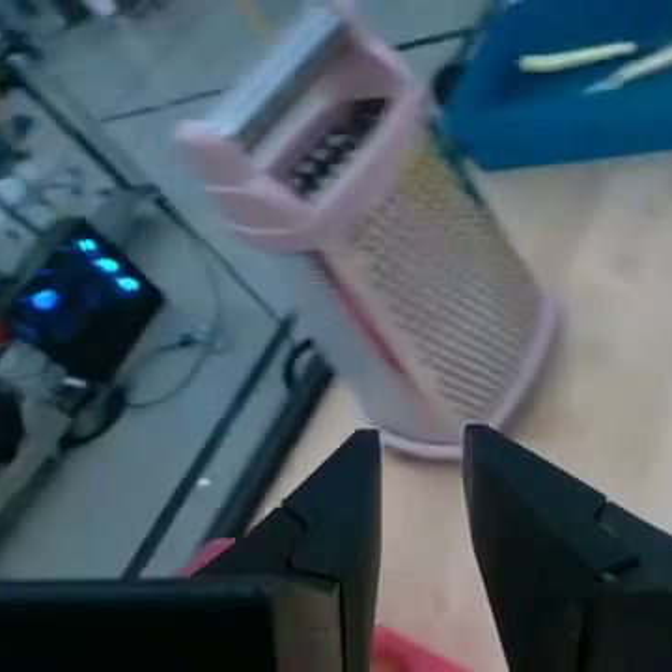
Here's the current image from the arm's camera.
[request] How far should the fingers shift up or down, in the wrist frame, to be in line with the box grater, in cm?
[reply] 2.5 up
[request] How far do the fingertips need to slide left or right to match up with the box grater, in cm?
[reply] 1.9 left
[request] How far ahead of your fingertips is the box grater, counting only the way the gripper faces, in cm? Just the number.
[reply] 18.5
